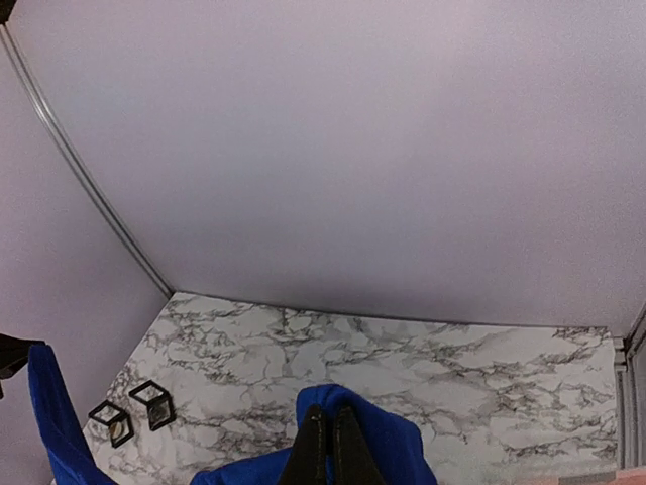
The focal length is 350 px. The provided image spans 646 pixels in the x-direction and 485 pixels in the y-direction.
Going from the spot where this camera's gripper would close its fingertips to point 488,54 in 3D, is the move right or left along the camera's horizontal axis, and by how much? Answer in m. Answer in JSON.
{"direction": "right", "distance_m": 0.169}

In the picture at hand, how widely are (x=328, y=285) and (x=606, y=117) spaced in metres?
0.549

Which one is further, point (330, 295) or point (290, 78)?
point (330, 295)

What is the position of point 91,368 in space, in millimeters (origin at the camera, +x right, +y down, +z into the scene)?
(-634, 346, 745)

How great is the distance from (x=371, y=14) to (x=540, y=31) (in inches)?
7.04

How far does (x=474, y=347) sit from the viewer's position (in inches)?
21.74

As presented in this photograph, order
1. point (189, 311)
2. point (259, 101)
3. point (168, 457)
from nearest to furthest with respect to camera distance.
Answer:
1. point (259, 101)
2. point (168, 457)
3. point (189, 311)

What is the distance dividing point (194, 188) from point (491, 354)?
62.1 cm

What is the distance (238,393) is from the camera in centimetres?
63.7

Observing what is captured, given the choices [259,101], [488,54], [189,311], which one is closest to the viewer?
[488,54]

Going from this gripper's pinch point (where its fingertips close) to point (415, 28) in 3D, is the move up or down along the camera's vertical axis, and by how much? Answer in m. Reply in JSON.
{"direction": "up", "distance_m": 0.276}

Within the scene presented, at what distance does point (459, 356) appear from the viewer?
549mm

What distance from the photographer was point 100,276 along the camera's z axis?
2.608 feet

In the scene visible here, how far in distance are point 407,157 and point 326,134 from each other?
0.110m

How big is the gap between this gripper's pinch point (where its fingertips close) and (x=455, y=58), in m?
0.359

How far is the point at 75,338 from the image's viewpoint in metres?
0.713

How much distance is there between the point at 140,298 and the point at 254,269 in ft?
1.467

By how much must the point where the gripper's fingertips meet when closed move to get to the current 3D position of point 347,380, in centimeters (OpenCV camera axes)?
(4.1, 20.0, 49.8)

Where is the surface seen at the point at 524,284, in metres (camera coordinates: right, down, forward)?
(0.319, 0.069, 0.484)

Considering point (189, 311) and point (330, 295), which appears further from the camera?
point (189, 311)

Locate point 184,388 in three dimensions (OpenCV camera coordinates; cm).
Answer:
(-31.6, 33.2, 68.6)

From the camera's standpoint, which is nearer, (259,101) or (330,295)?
(259,101)

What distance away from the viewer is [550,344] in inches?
19.42

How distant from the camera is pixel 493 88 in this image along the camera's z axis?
31.8 centimetres

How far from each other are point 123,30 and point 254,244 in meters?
0.464

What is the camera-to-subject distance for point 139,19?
394 millimetres

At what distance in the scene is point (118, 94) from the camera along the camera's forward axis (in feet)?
1.700
